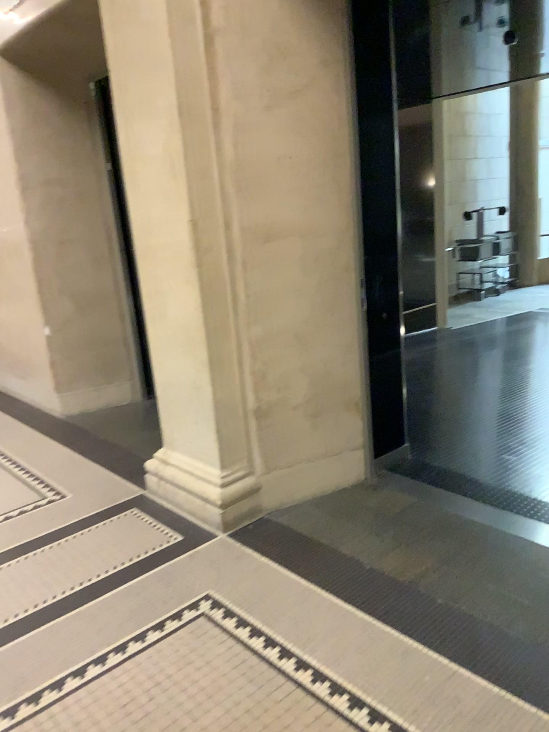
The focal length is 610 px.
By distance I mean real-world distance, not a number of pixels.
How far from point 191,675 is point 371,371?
1.77 m

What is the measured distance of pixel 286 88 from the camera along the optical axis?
9.06ft

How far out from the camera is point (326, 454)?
3238mm

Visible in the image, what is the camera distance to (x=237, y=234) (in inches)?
111

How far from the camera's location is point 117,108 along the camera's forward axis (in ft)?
9.84

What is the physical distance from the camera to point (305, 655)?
6.87ft

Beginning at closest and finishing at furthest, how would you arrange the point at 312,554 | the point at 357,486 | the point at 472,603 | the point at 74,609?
the point at 472,603, the point at 74,609, the point at 312,554, the point at 357,486

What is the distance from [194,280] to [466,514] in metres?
1.70

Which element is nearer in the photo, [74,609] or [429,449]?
[74,609]

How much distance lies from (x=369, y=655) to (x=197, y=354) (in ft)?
5.05

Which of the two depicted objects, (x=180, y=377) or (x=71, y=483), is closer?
(x=180, y=377)

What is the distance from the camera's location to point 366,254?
311 cm

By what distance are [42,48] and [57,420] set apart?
268 cm

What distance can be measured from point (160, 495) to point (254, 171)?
1.80 metres

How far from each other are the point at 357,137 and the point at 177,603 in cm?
226

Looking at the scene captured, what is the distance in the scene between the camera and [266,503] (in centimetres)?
312

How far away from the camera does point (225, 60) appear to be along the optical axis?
2635mm

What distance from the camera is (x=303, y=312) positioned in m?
3.02

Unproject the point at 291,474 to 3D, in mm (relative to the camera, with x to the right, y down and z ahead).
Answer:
(96, 605, 3168)

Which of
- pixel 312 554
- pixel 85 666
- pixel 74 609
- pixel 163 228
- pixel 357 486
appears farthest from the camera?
pixel 357 486

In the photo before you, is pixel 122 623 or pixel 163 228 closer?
pixel 122 623

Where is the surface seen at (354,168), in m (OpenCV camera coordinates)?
(0.40, -0.93, 2.99)

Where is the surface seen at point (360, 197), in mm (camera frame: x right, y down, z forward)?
(432, -798, 3035)
